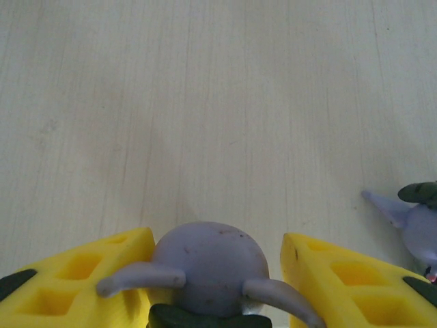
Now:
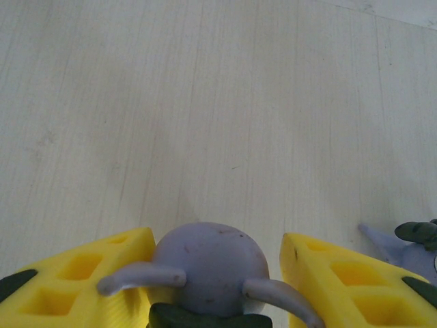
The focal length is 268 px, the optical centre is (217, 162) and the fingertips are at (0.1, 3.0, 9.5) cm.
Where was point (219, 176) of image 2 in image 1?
[218, 152]
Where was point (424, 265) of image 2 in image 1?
[428, 223]
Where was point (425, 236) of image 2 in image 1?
[427, 195]
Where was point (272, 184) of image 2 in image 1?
[271, 156]
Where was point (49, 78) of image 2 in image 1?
[47, 69]
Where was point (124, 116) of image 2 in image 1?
[121, 100]
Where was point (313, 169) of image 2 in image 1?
[312, 139]
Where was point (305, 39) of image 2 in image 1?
[297, 10]
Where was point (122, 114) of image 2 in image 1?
[120, 98]
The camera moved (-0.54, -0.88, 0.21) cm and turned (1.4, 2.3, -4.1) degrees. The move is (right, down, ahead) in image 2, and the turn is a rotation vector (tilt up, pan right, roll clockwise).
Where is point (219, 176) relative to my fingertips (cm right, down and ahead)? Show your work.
Same point in image 1: (218, 152)
Lens distortion: small
With the camera's turn undone = (218, 152) rotated by (-1.4, -2.3, 4.1) degrees = (208, 158)
Parallax in y = 158 - 176 = -18 px
Pixels from centre = 158 - 162 = -4 px
Depth = (focal length * move down - pixels from centre * move ahead) / parallax = (268 * (-0.88) - (-4) * 0.21) / (-18) = (-235.84 - (-0.84)) / (-18) = -235 / (-18) = 13.1 cm
Right of the camera = (x - centre x) * depth / focal length = (219 - 217) * 13.1 / 268 = 0.1 cm
Down from the camera = (y - centre y) * depth / focal length = (176 - 162) * 13.1 / 268 = 0.7 cm
From the fingertips = (right, down, depth) - fingertips = (0.1, 0.7, 13.1) - (0.1, 3.0, 9.5) = (0.0, -2.3, 3.6) cm
If I closed now, would that point be between the fingertips? no
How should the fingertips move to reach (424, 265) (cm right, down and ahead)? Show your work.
Same point in image 1: (428, 223)
Lens distortion: small
With the camera's turn undone = (428, 223) rotated by (-1.4, -2.3, 4.1) degrees = (407, 242)
Parallax in y = 242 - 265 = -23 px
Pixels from centre = 242 - 162 = 80 px
Depth = (focal length * move down - pixels from centre * move ahead) / parallax = (268 * (-0.88) - 80 * 0.21) / (-23) = (-235.84 - 16.8) / (-23) = -252.64 / (-23) = 11.0 cm
Right of the camera = (x - centre x) * depth / focal length = (424 - 217) * 11.0 / 268 = 8.5 cm
Down from the camera = (y - centre y) * depth / focal length = (265 - 162) * 11.0 / 268 = 4.2 cm
From the fingertips = (right, down, depth) - fingertips = (8.5, 4.2, 11.0) - (0.1, 3.0, 9.5) = (8.4, 1.2, 1.5) cm
If I closed now, would that point be between the fingertips? no
